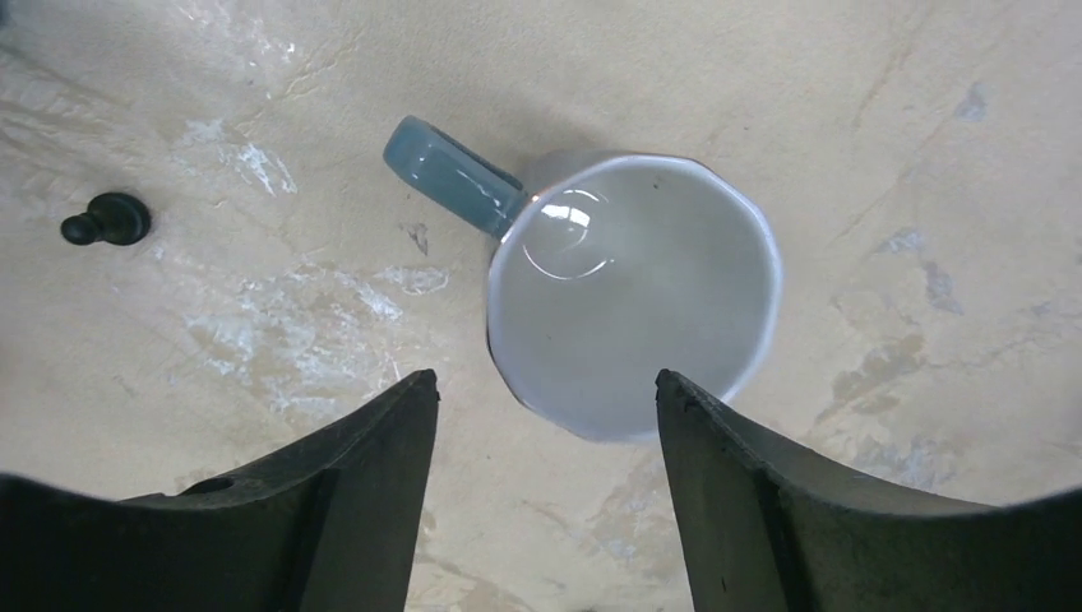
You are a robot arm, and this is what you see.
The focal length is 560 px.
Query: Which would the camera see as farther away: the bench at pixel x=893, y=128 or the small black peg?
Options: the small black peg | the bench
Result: the bench
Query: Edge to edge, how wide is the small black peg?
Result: 19 mm
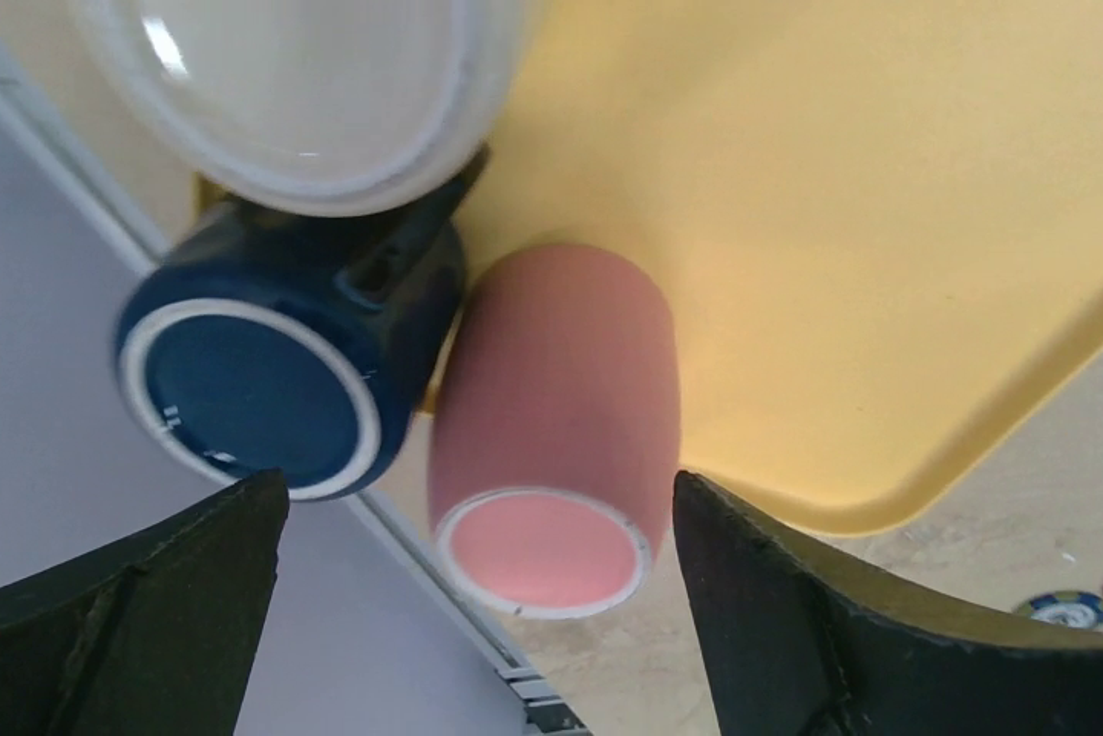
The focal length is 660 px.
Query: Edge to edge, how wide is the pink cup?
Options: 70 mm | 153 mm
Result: 70 mm
